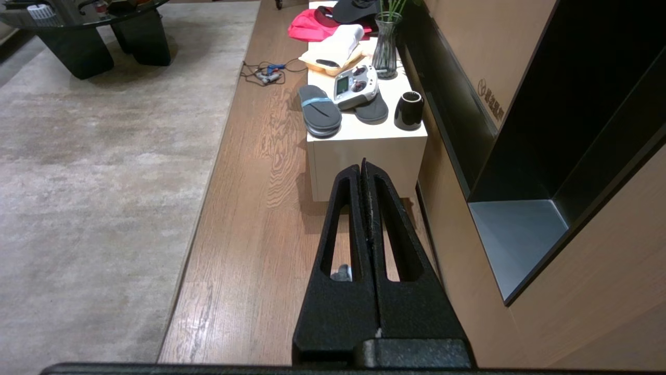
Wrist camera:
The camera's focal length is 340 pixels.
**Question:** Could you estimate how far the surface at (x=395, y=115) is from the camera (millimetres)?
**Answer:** 1091 mm.

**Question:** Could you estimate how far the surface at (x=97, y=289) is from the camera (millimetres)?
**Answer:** 1162 mm.

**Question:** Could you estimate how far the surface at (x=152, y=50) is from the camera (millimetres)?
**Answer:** 2123 mm.

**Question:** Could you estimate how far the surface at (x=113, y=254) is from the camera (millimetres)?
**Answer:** 1257 mm.

